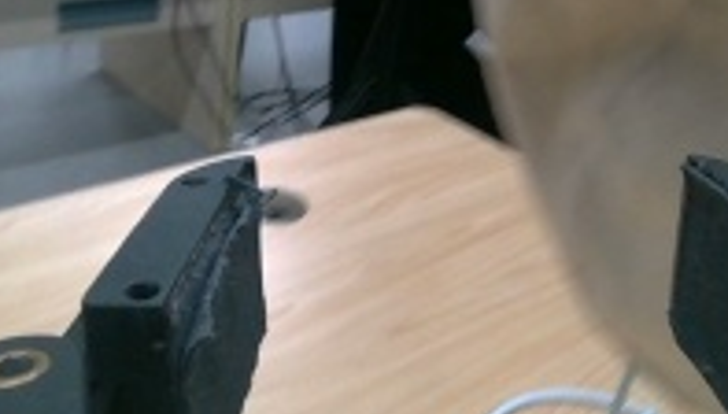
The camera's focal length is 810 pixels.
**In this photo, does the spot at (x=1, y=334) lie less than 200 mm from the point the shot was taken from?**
no

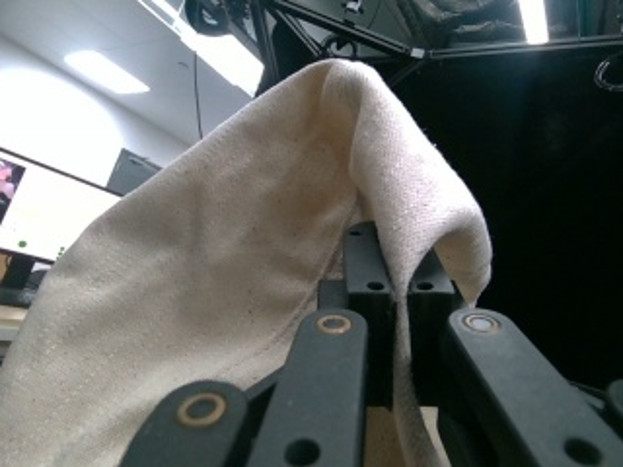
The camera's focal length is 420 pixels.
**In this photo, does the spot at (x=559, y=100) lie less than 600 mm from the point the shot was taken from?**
no

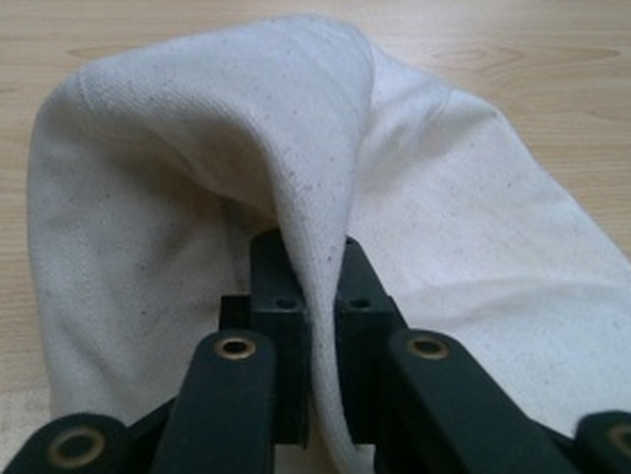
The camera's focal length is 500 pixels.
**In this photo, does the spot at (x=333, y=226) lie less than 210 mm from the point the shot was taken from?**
yes

